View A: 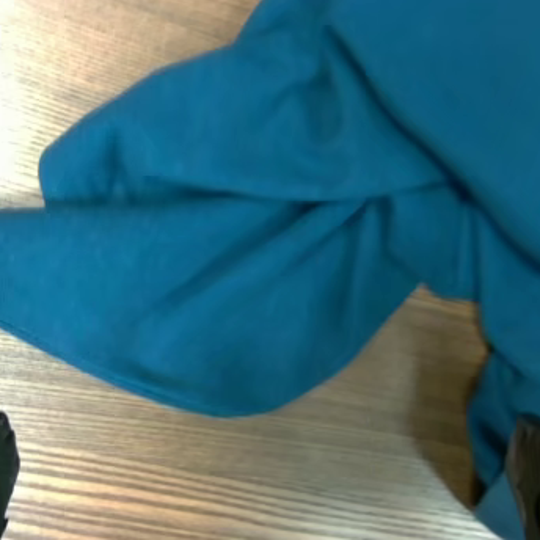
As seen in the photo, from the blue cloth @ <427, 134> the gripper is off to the left.
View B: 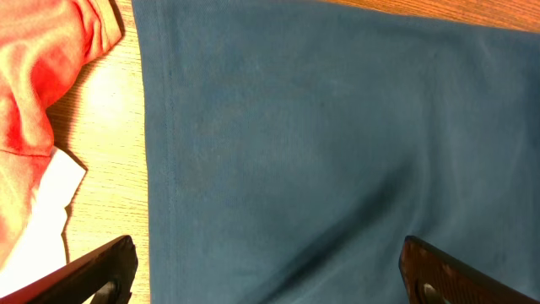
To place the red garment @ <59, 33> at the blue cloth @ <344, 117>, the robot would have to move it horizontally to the right in the image.
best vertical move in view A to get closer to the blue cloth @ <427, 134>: up
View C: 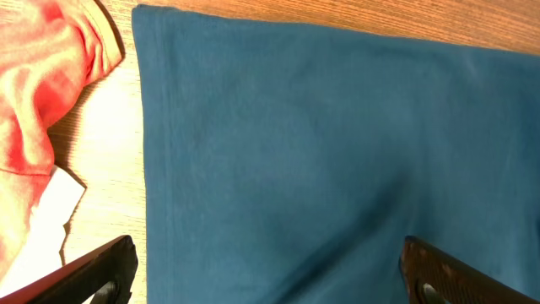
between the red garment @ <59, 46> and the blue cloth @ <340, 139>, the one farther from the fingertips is the red garment.
